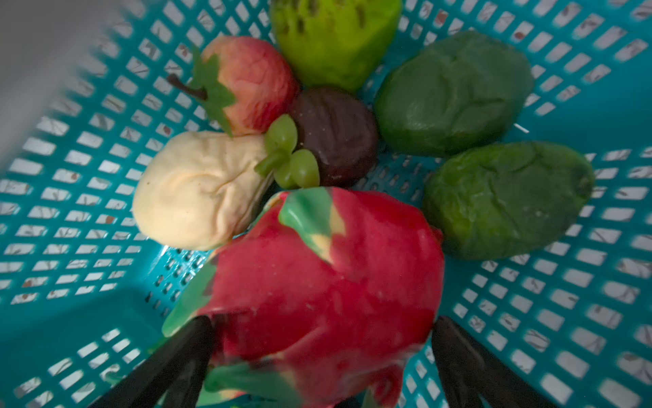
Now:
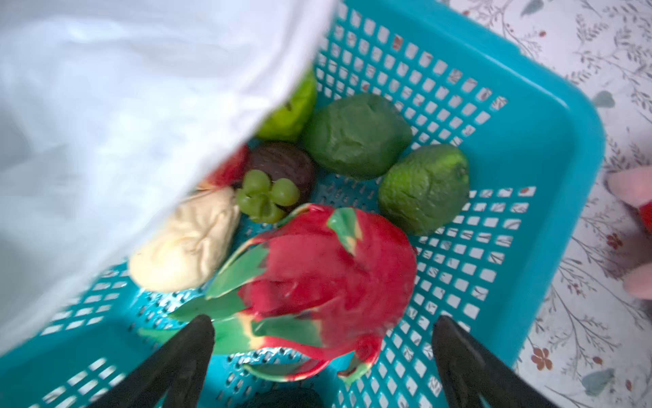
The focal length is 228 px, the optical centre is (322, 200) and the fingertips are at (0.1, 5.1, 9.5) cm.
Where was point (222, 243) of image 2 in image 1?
[250, 197]
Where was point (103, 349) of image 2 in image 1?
[117, 319]
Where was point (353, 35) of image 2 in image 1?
out of view
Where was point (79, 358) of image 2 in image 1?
[90, 327]
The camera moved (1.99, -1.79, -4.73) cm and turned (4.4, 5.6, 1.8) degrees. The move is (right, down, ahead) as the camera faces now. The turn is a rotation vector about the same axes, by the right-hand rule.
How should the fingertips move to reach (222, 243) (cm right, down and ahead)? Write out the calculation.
Same point in image 1: (250, 197)
Lens distortion: small, but non-square pixels can throw off triangulation
Depth by eye: about 20.9 cm
Right of the camera: about -9.2 cm
Down from the camera: about 3.6 cm
From the fingertips = (right, down, depth) - fingertips = (-9.2, 3.6, 20.9) - (0.1, 5.1, 9.5) = (-9.3, -1.5, 11.4) cm
Between the fingers? no
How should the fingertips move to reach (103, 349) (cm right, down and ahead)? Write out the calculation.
Same point in image 1: (117, 319)
Lens distortion: small
With the camera's turn undone = (117, 319) rotated by (-4.4, -5.6, -1.8) degrees = (66, 364)
Disparity in x = 66 - 103 = -37 px
Pixels from centre = 66 - 322 = -256 px
Depth = (focal length * move right - pixels from centre * move ahead) / disparity = (228 * 1.99 - (-256) * (-4.73)) / (-37) = (453.72 - 1210.88) / (-37) = -757.16 / (-37) = 20.5 cm
Right of the camera: about -19.8 cm
Down from the camera: about 12.5 cm
From the fingertips = (right, down, depth) - fingertips = (-19.8, 12.5, 20.5) - (0.1, 5.1, 9.5) = (-19.9, 7.4, 11.0) cm
Between the fingers? no
